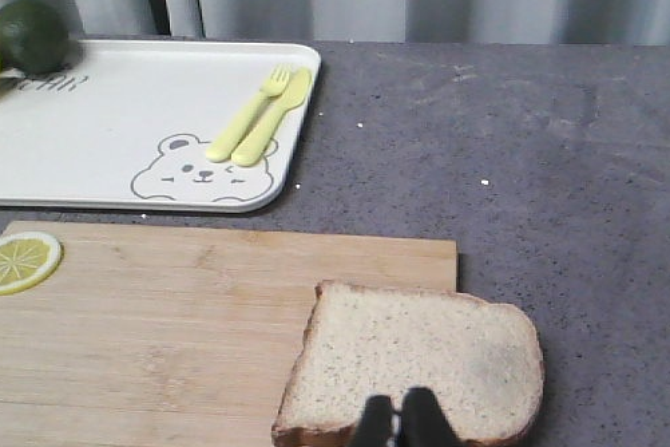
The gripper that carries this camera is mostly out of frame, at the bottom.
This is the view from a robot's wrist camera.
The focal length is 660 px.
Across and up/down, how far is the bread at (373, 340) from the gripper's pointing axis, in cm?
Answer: 1.7 centimeters to the left, 10.2 centimeters down
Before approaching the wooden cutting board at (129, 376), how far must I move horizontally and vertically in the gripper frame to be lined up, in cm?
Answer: 15.7 centimeters to the left, 12.4 centimeters down
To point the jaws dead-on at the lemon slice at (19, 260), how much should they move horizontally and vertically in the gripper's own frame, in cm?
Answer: 25.6 centimeters to the left, 8.4 centimeters down
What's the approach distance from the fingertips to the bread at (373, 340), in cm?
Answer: about 23.6 centimeters
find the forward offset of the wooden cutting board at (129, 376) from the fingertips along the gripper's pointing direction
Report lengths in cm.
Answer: about 23.3 centimeters
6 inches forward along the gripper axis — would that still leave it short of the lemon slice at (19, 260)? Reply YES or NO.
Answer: YES
